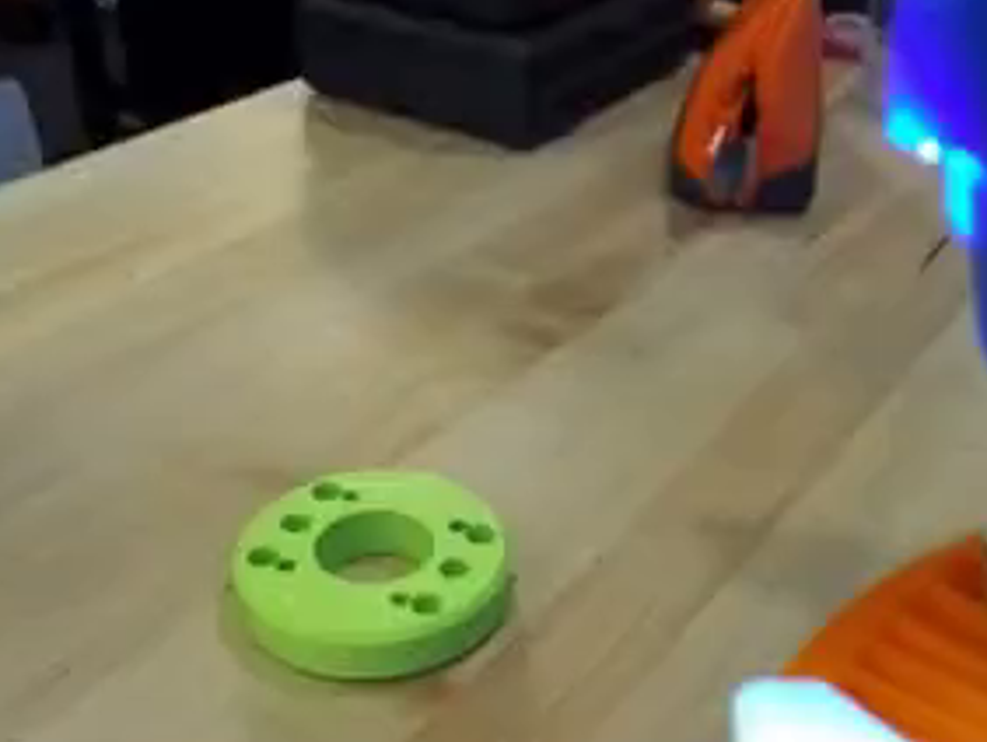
**Tell me how wide the lime-green disc is.
1. 86 mm
2. 52 mm**
1

**Along the viewing direction, how far away is the lime-green disc?
1. 276 mm
2. 430 mm**
2

